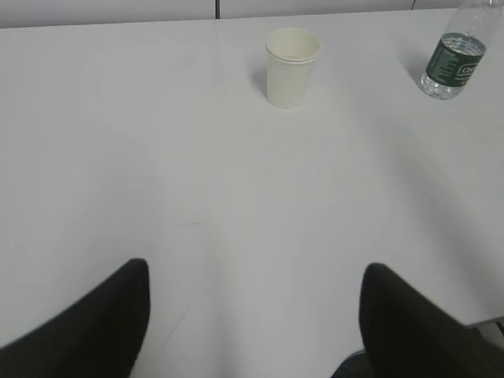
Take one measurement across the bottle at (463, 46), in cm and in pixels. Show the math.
True span ≈ 5.7 cm
Endpoints: (442, 36), (482, 56)
Span in pixels = √((482 - 442)² + (56 - 36)²) = 45 px
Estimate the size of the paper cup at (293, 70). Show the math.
True span ≈ 10.1 cm
Endpoints: (293, 28), (293, 107)
Span in pixels = 107 - 28 = 79 px
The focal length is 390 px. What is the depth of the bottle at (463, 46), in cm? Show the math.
Depth = focal length × true span / span in pixels = 390 × 5.7 / 45 = 49.4 cm
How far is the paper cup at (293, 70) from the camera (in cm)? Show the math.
Depth = focal length × true span / span in pixels = 390 × 10.1 / 79 = 49.9 cm
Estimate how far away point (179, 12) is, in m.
0.68
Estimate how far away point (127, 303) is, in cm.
10.0
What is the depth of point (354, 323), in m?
0.34
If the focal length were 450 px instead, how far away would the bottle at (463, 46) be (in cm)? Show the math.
Depth = focal length × true span / span in pixels = 450 × 5.7 / 45 = 57.0 cm
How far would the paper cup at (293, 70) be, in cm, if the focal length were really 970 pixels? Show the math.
Depth = focal length × true span / span in pixels = 970 × 10.1 / 79 = 124.0 cm
